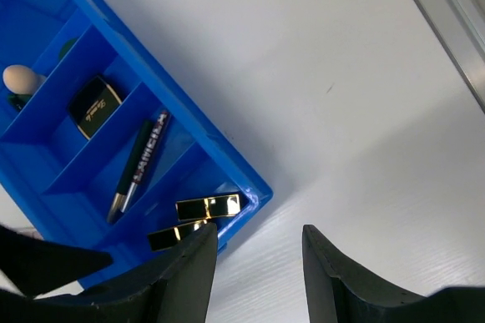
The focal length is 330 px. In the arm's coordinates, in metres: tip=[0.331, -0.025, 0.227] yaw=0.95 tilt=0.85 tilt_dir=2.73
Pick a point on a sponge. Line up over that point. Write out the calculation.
Sponge: at (19, 78)
Going straight down, the gripper lands at: (311, 199)
Error right in the image ~ -0.318 m
Error up in the image ~ 0.133 m
Image right, in the arm's axes = (cos(yaw), sin(yaw)) = (cos(0.95), sin(0.95)) = (0.582, 0.813)
Image up, in the arm's axes = (-sin(yaw), cos(yaw)) = (-0.813, 0.582)
Move = error right * image right + error up * image up = -0.318 * (0.582, 0.813) + 0.133 * (-0.813, 0.582) = (-0.293, -0.181) m
Target = tip + move = (0.331, -0.025) + (-0.293, -0.181) = (0.038, -0.206) m
Length of the move = sqrt((-0.293)**2 + (-0.181)**2) = 0.344 m
Lined up before moving (within 0.02 m)? 0.344 >= 0.02, so no
